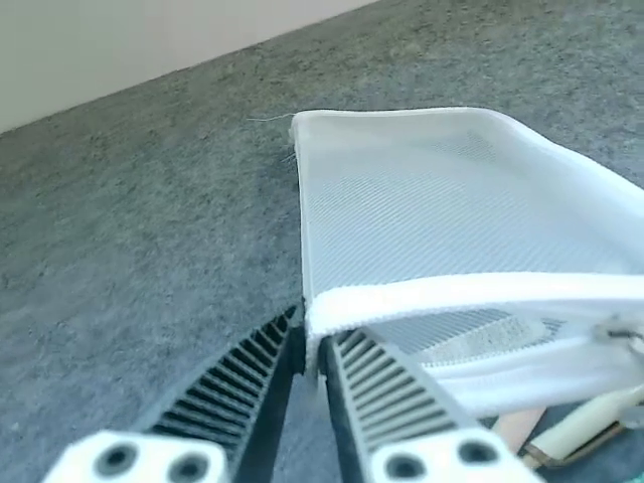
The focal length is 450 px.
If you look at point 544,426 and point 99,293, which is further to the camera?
point 99,293

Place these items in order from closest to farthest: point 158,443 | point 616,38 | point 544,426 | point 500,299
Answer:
1. point 158,443
2. point 500,299
3. point 544,426
4. point 616,38

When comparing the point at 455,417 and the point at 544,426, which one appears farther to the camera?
the point at 544,426

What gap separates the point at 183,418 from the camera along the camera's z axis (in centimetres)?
8.5

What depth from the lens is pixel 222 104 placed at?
0.425m

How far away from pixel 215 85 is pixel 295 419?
0.346 metres

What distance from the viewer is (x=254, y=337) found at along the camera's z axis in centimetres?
11.5

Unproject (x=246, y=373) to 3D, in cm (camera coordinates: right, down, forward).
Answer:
(-1.6, 2.8, 9.9)

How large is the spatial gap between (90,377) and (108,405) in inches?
1.00

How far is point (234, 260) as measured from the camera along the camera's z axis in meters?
0.298

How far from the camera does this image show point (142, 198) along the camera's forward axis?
1.199 feet

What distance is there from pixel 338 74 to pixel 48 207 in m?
0.276

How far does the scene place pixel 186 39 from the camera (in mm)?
425

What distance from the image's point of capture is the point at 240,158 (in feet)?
1.198

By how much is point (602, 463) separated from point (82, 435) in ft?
0.821

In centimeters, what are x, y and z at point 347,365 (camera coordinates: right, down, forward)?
(0.6, 2.7, 10.2)

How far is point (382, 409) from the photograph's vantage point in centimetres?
8.6

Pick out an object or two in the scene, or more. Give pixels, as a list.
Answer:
- pouch [443,201]
